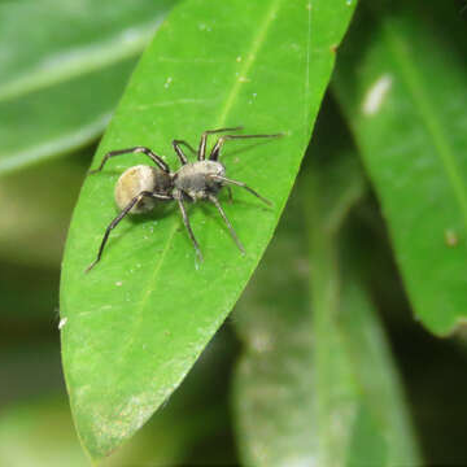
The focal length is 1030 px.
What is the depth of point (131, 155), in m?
0.07
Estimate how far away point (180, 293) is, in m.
0.06
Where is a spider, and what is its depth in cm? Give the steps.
Location: (174, 184)
Opposite edges: (117, 200), (280, 135)
Apparent size = √((280 - 117)² + (200 - 135)²) = 175 px
Physical size ≈ 1.3 cm
Distance from the camera = focal length × physical size / apparent size = 1030 × 1.3 / 175 = 7.7 cm
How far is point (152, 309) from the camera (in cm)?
6.1
